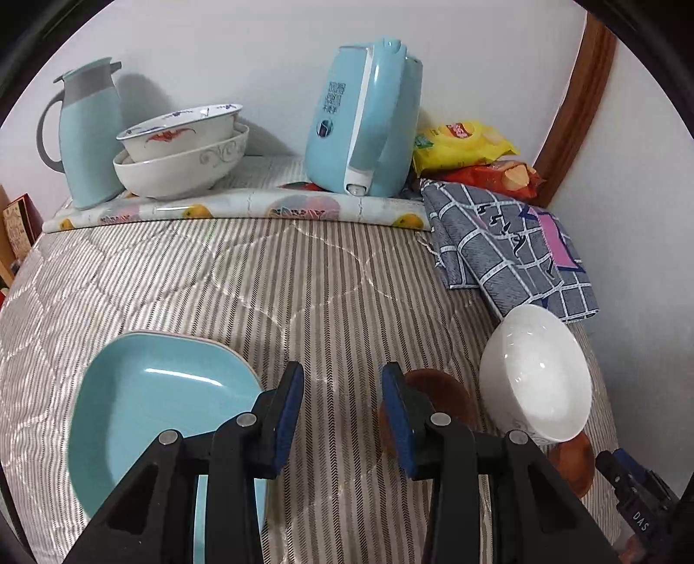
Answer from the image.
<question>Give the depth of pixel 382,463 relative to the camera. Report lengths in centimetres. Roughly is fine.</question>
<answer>16cm.</answer>
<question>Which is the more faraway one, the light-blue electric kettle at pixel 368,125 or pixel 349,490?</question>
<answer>The light-blue electric kettle at pixel 368,125.</answer>
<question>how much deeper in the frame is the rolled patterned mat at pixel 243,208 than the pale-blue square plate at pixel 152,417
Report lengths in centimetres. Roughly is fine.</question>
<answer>13cm.</answer>
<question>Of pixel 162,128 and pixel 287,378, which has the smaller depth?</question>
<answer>Pixel 287,378.</answer>
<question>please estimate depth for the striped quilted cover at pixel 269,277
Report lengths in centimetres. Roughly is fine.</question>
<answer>24cm.</answer>
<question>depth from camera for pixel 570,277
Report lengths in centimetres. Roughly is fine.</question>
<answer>27cm.</answer>
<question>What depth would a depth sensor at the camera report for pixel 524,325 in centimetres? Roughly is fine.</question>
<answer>19cm.</answer>
